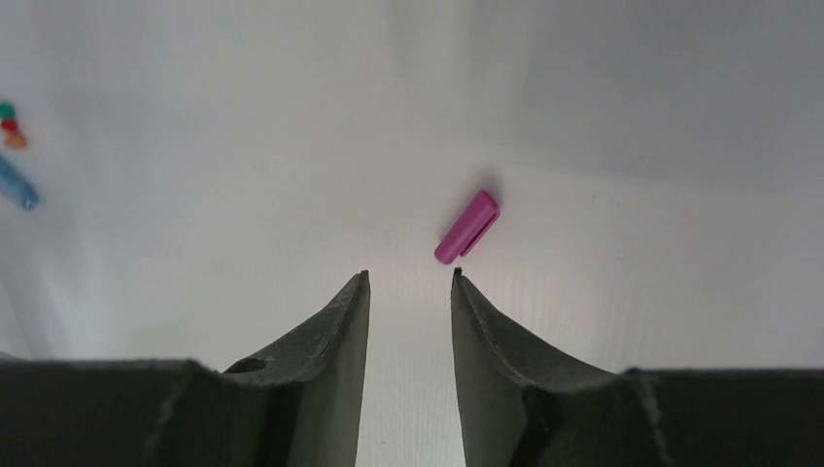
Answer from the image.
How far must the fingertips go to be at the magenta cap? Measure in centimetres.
Approx. 5.8cm
